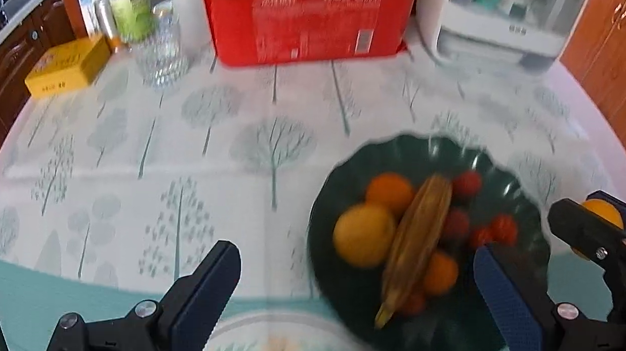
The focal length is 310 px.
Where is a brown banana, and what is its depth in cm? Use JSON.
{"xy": [418, 234], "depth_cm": 22.3}
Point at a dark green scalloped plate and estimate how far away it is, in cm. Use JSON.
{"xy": [455, 332], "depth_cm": 23.1}
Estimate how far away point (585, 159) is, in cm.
39.1
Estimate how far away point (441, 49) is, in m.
0.463
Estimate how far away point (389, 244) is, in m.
0.241
